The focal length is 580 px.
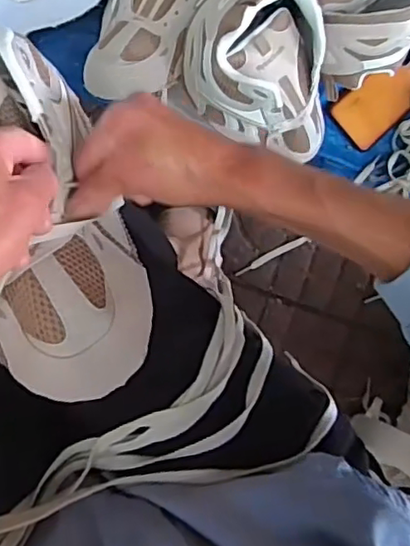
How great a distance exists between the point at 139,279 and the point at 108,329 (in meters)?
0.05

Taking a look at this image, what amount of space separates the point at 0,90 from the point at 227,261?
0.46m

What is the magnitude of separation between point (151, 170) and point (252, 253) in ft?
1.46

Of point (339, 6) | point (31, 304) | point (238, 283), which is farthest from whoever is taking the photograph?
point (238, 283)

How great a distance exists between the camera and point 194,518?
0.36 m

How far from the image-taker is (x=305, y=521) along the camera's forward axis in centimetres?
35.3

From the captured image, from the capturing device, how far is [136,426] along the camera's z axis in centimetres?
36.8

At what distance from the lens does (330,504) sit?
35.8cm

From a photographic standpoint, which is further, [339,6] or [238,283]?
[238,283]

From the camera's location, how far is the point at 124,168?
1.023 ft

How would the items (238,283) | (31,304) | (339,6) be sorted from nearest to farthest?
(31,304) < (339,6) < (238,283)

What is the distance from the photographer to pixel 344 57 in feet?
1.99

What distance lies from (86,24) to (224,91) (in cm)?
21.2

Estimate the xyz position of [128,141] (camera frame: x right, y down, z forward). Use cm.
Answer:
(-4.2, -7.2, 30.7)

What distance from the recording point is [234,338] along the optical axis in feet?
1.30

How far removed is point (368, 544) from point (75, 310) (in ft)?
0.66

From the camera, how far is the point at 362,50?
0.59m

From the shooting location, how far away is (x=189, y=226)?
65.4 centimetres

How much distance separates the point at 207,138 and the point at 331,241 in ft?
0.29

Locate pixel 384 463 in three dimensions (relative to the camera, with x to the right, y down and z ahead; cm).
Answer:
(17.1, 17.4, 61.7)

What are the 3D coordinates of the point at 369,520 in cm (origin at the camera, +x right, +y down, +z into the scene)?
(9.0, 13.1, 36.2)
